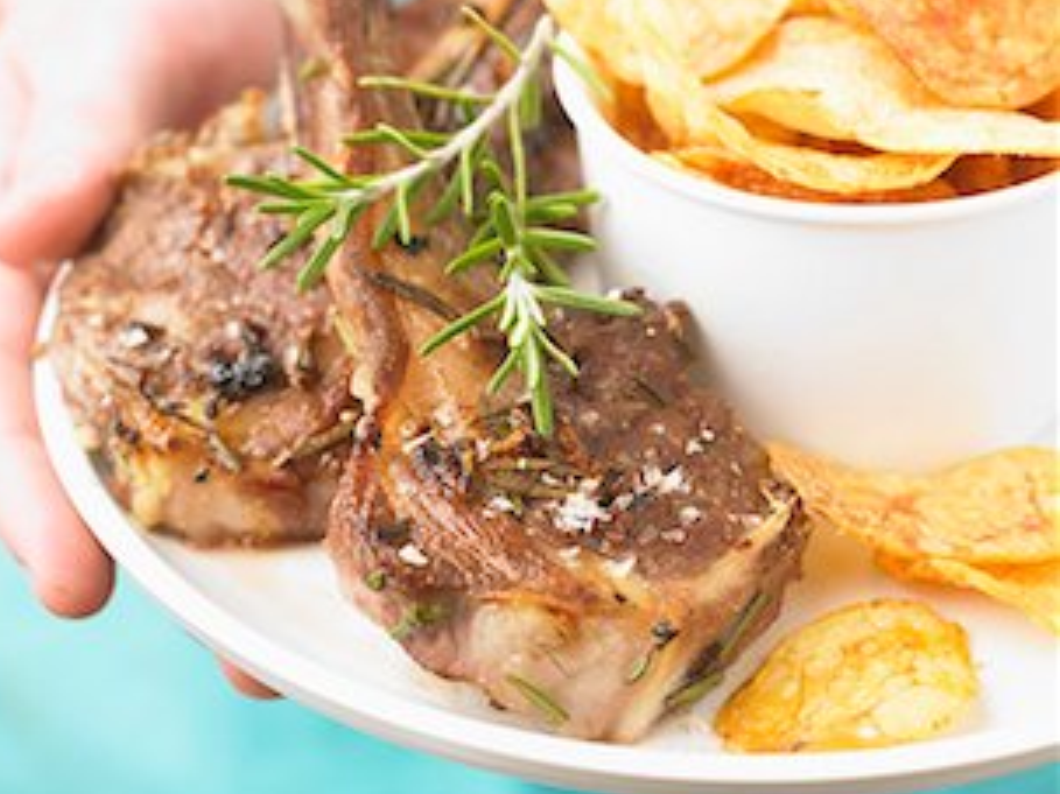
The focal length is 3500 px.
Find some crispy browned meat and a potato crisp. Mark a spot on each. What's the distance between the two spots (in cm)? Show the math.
Crispy browned meat: pixel (498, 498), depth ≈ 48.8 cm
Potato crisp: pixel (855, 683), depth ≈ 48.9 cm
Offset across the image ≈ 5.6 cm
Depth offset = 48.9 − 48.8 = 0.1 cm
Straight-line distance = √(offset across the image² + depth offset²) = √(5.6² + 0.1²) = 5.6 cm
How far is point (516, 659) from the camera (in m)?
0.48
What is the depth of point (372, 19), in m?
0.56
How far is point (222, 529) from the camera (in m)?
0.52
